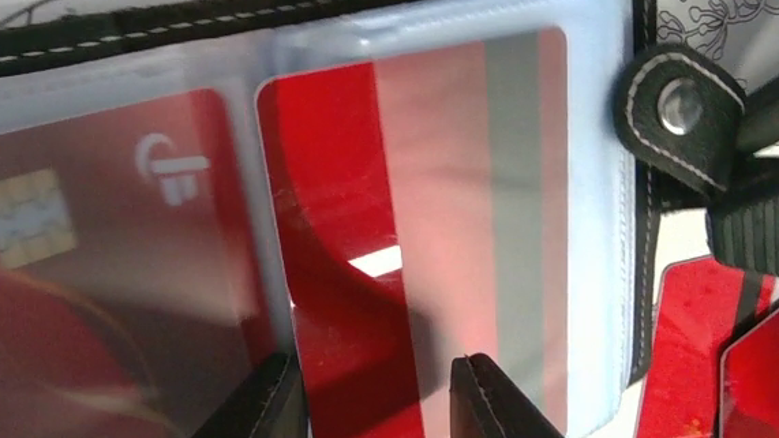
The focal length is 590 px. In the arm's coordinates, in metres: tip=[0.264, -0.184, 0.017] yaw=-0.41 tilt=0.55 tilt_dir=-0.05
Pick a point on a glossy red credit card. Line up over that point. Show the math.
Glossy red credit card: at (416, 187)
Where the gripper would land: (379, 383)
Offset right in the image ≈ 0.008 m
Offset up in the image ≈ 0.032 m
Image right, in the arm's axes = (cos(yaw), sin(yaw)) = (cos(-0.41), sin(-0.41)) = (0.917, -0.399)
Image up, in the arm's axes = (-sin(yaw), cos(yaw)) = (0.399, 0.917)
Move = offset right * image right + offset up * image up = 0.008 * (0.917, -0.399) + 0.032 * (0.399, 0.917) = (0.020, 0.026) m
Target = tip + move = (0.264, -0.184) + (0.020, 0.026) = (0.284, -0.158) m
Distance to move = sqrt(0.020^2 + 0.026^2) = 0.033 m
Lined up already (within 0.02 m)? 0.033 >= 0.02, so no
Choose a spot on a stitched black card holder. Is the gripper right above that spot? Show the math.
Stitched black card holder: at (199, 10)
Where the gripper would land: (379, 383)
Offset right in the image ≈ -0.021 m
Offset up in the image ≈ 0.059 m
Image right, in the arm's axes = (cos(yaw), sin(yaw)) = (cos(-0.41), sin(-0.41)) = (0.917, -0.399)
Image up, in the arm's axes = (-sin(yaw), cos(yaw)) = (0.399, 0.917)
Move = offset right * image right + offset up * image up = -0.021 * (0.917, -0.399) + 0.059 * (0.399, 0.917) = (0.004, 0.062) m
Target = tip + move = (0.264, -0.184) + (0.004, 0.062) = (0.268, -0.122) m
Distance to move = sqrt(0.004^2 + 0.062^2) = 0.062 m
Lined up (within 0.02 m)? 0.062 >= 0.02, so no
